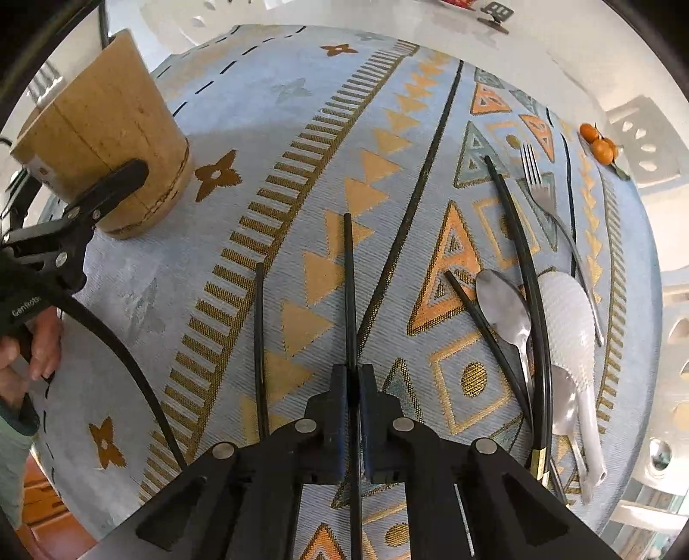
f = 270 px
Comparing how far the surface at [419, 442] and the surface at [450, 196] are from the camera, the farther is the surface at [450, 196].
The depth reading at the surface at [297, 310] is 13.0cm.
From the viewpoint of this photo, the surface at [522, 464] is 11.5cm away.
